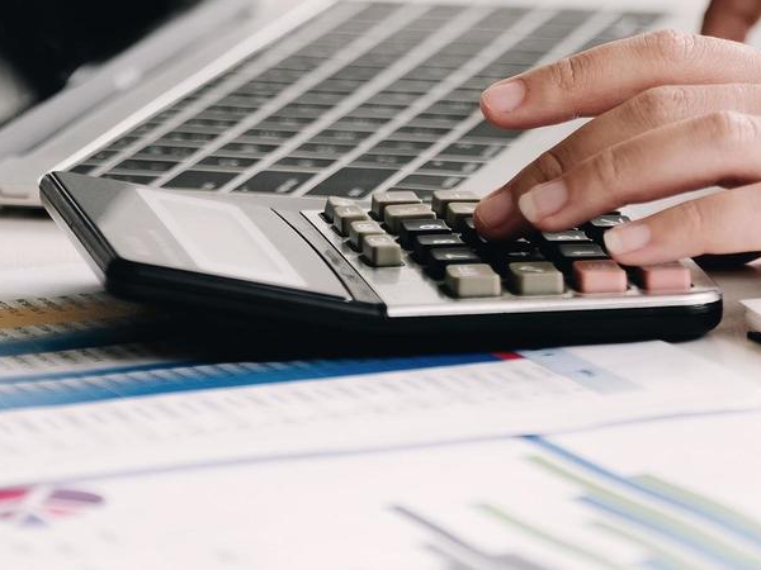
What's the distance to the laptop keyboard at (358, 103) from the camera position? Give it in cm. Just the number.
92.6
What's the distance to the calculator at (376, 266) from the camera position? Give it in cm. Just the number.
75.9
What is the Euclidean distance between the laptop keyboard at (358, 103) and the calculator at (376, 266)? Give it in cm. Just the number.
17.0
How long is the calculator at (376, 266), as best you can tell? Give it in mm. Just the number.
163
